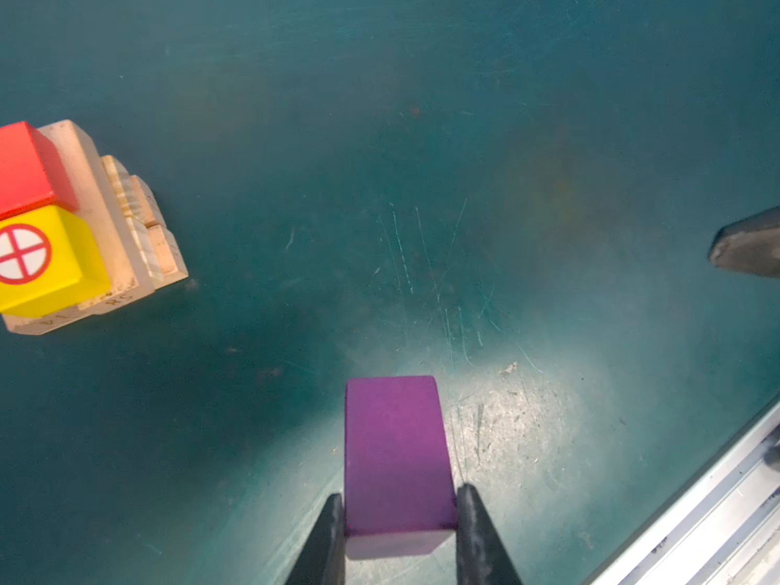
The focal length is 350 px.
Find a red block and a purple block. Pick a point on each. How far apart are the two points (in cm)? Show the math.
Red block: at (5, 172), depth ~ 13.0 cm
Purple block: at (400, 486), depth ~ 9.9 cm
Offset in the image plane ~ 17.3 cm
Depth offset = 13.0 - 9.9 = 3.1 cm
Straight-line distance = sqrt(offset in the image plane**2 + depth offset**2) = sqrt(17.3**2 + 3.1**2) = 17.6 cm
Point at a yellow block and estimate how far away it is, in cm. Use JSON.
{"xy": [36, 257], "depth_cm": 12.5}
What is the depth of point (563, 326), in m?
0.224
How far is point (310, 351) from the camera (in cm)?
19.5
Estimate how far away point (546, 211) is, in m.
0.230
